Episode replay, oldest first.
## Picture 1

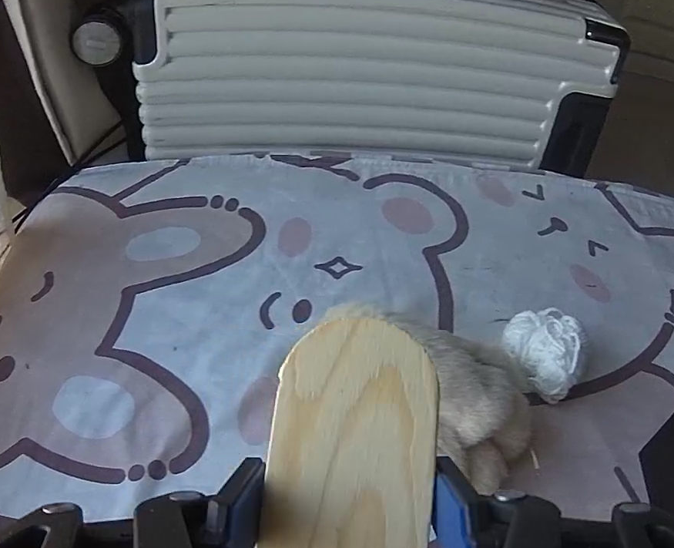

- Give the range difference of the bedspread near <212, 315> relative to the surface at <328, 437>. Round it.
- 28 cm.
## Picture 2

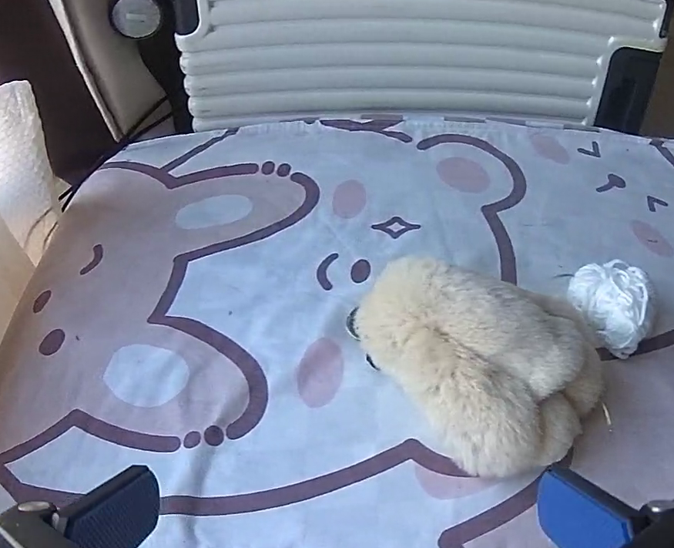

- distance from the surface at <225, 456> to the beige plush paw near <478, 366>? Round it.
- 15 cm.
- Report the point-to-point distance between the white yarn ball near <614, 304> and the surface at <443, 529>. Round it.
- 18 cm.
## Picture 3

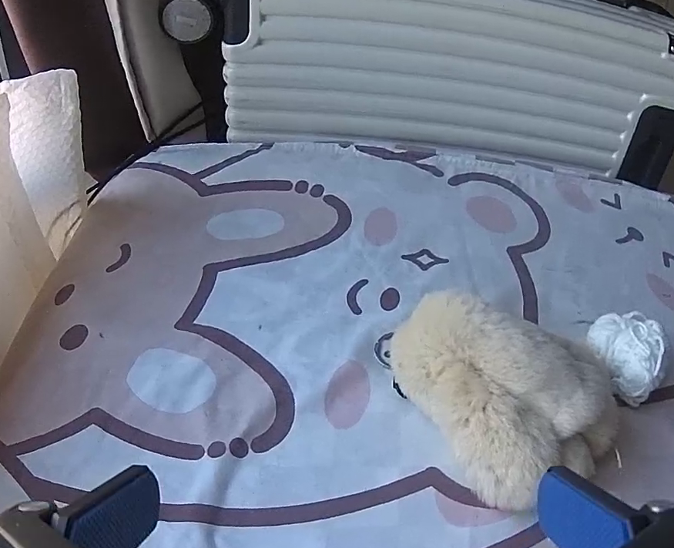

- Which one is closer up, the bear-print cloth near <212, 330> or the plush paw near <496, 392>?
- The plush paw.
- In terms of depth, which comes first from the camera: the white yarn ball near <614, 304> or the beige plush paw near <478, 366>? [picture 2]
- The beige plush paw.
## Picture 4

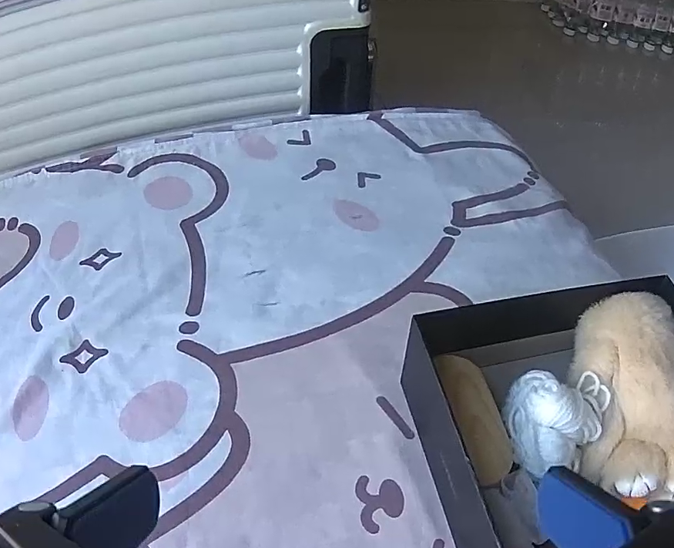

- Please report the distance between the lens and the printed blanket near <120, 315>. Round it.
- 42 cm.
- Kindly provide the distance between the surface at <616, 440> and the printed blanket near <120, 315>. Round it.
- 35 cm.
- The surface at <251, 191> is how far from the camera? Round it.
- 52 cm.
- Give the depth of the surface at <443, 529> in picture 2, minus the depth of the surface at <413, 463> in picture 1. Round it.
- 16 cm.
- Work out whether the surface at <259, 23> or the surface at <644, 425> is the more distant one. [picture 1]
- The surface at <259, 23>.
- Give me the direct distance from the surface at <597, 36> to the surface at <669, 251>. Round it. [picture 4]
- 87 cm.
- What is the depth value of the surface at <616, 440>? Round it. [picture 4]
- 31 cm.
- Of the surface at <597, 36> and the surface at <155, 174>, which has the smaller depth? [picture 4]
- The surface at <155, 174>.
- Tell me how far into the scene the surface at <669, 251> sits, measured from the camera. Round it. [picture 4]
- 63 cm.
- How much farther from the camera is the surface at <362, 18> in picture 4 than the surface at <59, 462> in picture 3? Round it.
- 22 cm.
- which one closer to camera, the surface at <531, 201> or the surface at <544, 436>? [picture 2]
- The surface at <544, 436>.
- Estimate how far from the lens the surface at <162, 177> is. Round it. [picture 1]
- 52 cm.
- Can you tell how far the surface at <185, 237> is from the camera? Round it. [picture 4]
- 48 cm.
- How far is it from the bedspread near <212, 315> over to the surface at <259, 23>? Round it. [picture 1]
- 26 cm.
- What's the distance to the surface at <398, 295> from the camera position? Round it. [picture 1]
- 44 cm.
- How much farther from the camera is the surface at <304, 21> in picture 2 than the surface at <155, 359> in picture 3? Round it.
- 11 cm.
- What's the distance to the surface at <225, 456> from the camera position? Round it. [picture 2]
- 33 cm.
